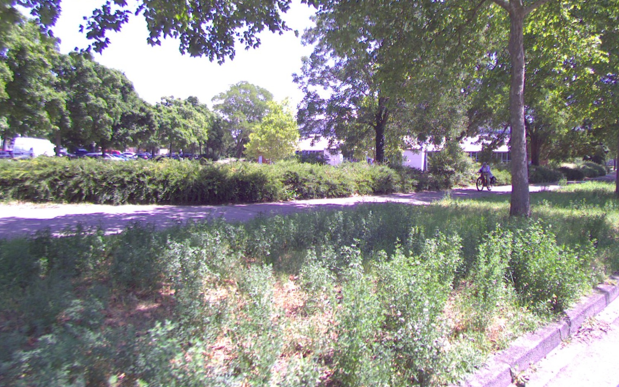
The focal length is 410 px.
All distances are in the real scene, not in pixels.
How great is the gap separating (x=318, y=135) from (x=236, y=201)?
14.9m

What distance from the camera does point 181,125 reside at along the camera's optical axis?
60893 mm

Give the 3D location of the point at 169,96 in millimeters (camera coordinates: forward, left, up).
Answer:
(66363, 22684, 15244)

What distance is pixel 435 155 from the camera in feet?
81.4

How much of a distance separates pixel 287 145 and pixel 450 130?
99.0ft

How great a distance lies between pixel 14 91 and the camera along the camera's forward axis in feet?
77.3

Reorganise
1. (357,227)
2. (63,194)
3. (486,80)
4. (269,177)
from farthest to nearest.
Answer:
(486,80)
(269,177)
(63,194)
(357,227)

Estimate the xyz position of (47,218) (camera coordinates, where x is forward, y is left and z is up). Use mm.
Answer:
(9597, 6040, -551)

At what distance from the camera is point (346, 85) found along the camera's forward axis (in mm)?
25119

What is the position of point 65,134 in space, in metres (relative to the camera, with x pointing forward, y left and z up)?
(39.59, 23.56, 5.45)

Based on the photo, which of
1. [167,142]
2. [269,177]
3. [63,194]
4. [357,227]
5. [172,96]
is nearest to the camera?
[357,227]

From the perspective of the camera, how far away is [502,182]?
2640 cm

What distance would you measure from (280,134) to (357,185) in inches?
1246

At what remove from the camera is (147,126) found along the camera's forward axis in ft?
137

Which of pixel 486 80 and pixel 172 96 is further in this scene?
pixel 172 96

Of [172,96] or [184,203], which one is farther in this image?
[172,96]

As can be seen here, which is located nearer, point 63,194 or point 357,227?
point 357,227

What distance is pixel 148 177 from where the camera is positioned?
1223 cm

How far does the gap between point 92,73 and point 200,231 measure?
29.2 m

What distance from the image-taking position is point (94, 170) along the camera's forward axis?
482 inches

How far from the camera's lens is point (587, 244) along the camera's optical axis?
682 cm

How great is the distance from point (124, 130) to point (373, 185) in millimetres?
30103

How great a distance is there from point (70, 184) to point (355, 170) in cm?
1111
